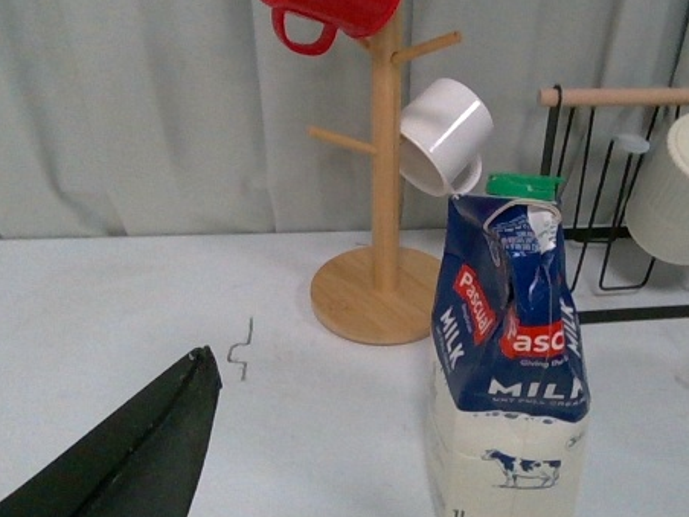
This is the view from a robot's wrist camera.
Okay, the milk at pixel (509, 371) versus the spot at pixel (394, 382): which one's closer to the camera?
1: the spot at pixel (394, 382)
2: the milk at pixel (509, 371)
2: the milk at pixel (509, 371)
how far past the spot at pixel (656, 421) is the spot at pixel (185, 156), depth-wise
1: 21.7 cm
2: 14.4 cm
2: 14.4 cm
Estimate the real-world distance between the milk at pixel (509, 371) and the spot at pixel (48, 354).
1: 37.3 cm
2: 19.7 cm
1: 37.3 cm
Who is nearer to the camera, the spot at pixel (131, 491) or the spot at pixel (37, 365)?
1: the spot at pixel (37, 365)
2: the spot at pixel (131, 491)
2: the spot at pixel (131, 491)
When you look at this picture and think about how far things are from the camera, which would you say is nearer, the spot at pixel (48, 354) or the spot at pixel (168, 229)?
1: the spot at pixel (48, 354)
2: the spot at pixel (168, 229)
1: the spot at pixel (48, 354)
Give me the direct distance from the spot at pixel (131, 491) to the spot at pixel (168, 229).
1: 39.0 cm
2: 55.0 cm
2: 55.0 cm
